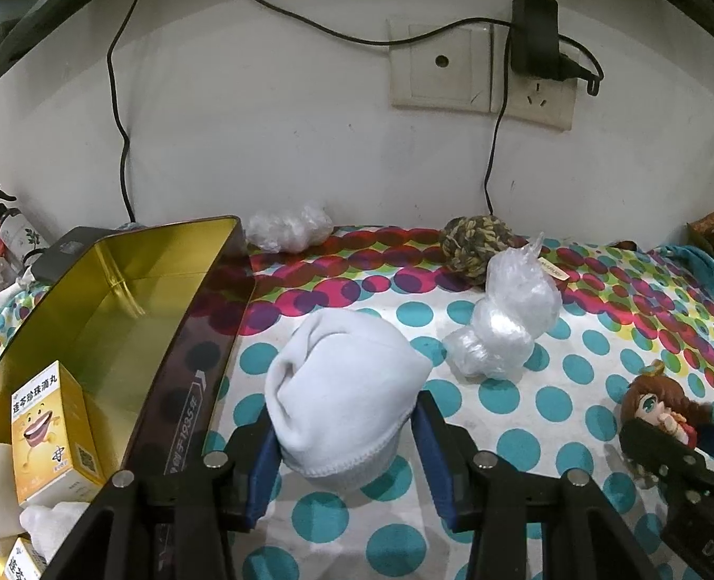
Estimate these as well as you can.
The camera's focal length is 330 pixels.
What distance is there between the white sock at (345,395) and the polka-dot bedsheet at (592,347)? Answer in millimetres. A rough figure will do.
Roughly 189 mm.
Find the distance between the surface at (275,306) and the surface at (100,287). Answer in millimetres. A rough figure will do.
Roughly 176 mm.
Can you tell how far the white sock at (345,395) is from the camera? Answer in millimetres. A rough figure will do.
Roughly 95 mm.
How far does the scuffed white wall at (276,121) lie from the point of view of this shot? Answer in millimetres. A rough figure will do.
Roughly 261 mm.
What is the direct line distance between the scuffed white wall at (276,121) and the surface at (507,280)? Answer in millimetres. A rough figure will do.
Roughly 236 mm.
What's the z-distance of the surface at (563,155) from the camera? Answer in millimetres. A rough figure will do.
Roughly 249 mm.
